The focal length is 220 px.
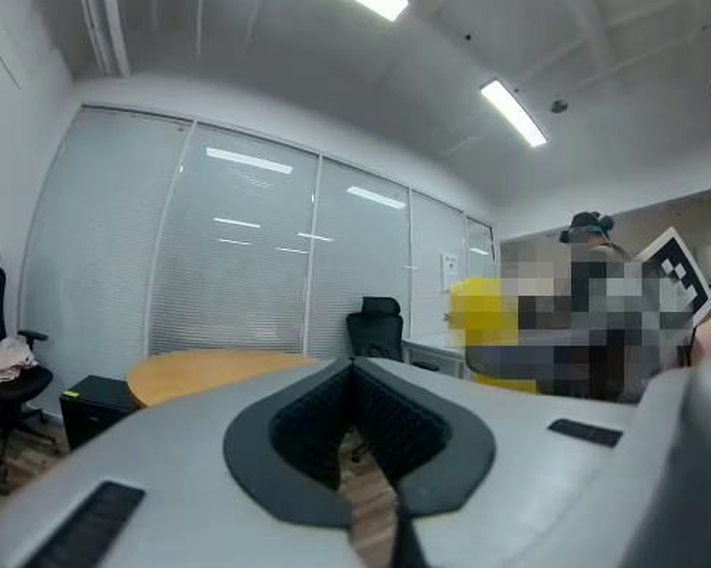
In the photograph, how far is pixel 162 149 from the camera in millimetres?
1121

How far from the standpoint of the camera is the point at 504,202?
130.52 inches

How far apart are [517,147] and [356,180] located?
283.2 centimetres

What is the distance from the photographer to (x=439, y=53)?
1.537m

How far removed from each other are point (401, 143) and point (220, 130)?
76.37 inches

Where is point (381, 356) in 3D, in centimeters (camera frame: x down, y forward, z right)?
(53.6, 161.2, 19.3)

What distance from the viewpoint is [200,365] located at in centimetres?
96.1

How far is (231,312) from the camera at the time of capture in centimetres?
139.3

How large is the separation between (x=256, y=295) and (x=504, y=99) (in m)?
2.580

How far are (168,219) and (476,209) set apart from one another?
11.916ft

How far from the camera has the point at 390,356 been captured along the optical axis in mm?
1624

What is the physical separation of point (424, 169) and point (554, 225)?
7.119 ft

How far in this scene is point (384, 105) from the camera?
2.186m

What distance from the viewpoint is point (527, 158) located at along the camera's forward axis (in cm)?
276.9

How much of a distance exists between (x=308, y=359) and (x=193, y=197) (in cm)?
134.6

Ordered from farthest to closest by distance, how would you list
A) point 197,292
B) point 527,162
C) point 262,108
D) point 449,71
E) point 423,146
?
point 527,162 → point 423,146 → point 449,71 → point 262,108 → point 197,292

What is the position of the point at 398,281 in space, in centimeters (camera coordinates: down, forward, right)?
(-1.7, 209.2, 40.4)

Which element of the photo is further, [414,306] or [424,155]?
[424,155]

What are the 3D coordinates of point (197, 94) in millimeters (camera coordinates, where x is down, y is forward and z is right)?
(-1526, 1198, -1324)

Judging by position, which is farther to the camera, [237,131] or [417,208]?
[417,208]

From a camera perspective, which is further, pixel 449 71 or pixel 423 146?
pixel 423 146

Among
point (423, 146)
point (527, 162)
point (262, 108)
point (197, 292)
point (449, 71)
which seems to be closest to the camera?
point (197, 292)

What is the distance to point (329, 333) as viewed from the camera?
171.9cm
